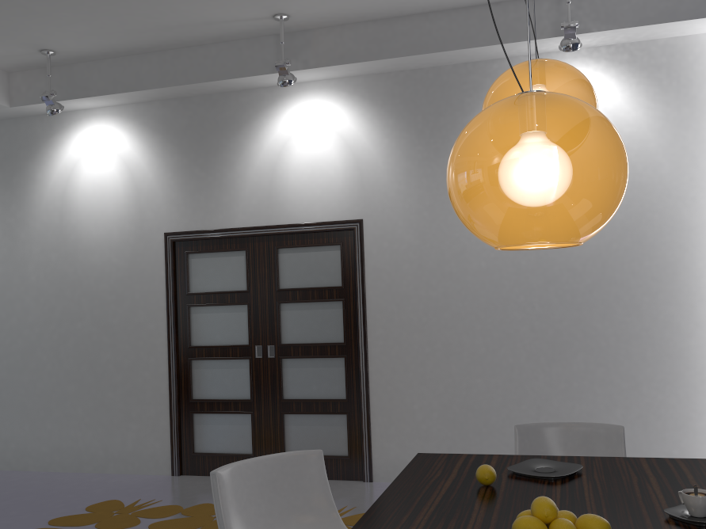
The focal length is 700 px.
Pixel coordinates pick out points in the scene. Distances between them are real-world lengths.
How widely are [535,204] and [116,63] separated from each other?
5.39 meters

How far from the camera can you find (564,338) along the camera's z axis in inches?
200

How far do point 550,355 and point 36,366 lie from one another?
4474 mm

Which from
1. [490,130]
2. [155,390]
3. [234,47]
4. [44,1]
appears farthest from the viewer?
[155,390]

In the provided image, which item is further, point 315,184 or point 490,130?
point 315,184

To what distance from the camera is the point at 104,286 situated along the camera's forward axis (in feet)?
20.3

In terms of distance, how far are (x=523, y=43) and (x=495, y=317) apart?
6.53 feet

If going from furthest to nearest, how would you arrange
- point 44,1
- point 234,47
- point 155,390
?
1. point 155,390
2. point 234,47
3. point 44,1

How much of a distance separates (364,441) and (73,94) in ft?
12.3

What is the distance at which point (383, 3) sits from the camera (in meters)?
4.97

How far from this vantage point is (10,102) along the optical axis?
6182 millimetres

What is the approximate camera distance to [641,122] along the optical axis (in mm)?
4984

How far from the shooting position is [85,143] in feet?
20.7

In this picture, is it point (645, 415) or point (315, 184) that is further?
point (315, 184)

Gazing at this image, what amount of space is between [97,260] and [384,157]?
2.71 meters

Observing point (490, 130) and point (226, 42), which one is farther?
point (226, 42)

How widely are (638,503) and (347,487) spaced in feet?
11.5

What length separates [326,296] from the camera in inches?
222

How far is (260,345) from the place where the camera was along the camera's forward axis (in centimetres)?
578

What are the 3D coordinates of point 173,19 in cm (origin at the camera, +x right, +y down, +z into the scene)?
(-130, -177, 514)

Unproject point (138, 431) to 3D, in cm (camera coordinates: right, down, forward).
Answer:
(-184, 144, 605)

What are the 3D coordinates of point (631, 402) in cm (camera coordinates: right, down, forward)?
(198, 98, 493)

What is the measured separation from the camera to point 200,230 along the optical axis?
234 inches
